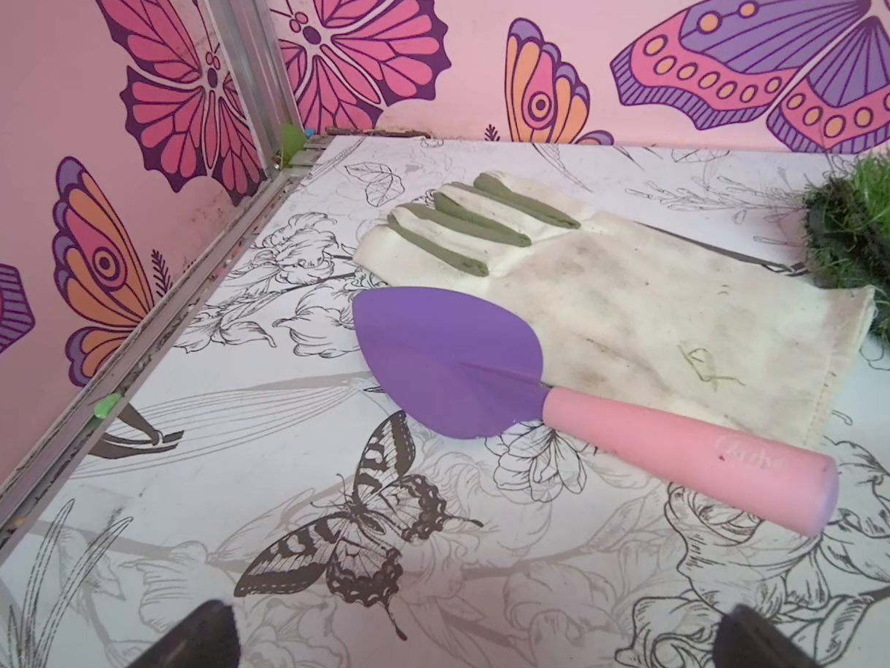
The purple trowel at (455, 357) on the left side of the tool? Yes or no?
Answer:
yes
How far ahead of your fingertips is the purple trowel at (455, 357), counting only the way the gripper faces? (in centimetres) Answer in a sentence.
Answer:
Ignoring sideways offset, the purple trowel at (455, 357) is ahead of the fingertips along the gripper's axis by 14.2 cm.
